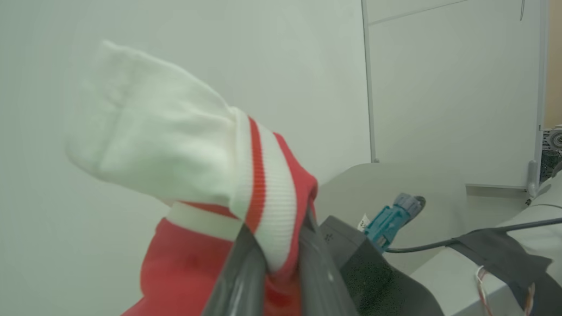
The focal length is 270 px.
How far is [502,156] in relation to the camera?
1.481 metres

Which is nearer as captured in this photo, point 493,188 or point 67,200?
point 67,200

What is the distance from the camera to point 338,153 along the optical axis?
1341 mm

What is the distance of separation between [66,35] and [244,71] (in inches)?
17.83

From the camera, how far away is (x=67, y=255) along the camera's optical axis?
0.445m

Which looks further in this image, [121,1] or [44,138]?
[121,1]

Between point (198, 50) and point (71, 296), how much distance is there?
613 millimetres

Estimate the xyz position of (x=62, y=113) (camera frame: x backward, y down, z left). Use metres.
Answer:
(-0.454, -0.079, 0.385)

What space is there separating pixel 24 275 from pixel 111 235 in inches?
5.78

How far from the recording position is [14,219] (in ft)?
1.277

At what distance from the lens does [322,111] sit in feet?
3.982

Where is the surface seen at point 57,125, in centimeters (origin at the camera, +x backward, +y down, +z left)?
(-44.6, -5.9, 39.1)

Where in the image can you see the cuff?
(266, 193)

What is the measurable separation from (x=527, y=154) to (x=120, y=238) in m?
2.035

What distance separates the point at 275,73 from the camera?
3.107ft

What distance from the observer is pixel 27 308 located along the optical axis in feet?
1.276

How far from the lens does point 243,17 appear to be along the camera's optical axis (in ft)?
2.601

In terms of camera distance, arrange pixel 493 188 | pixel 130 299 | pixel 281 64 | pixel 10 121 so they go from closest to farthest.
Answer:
pixel 10 121, pixel 130 299, pixel 281 64, pixel 493 188
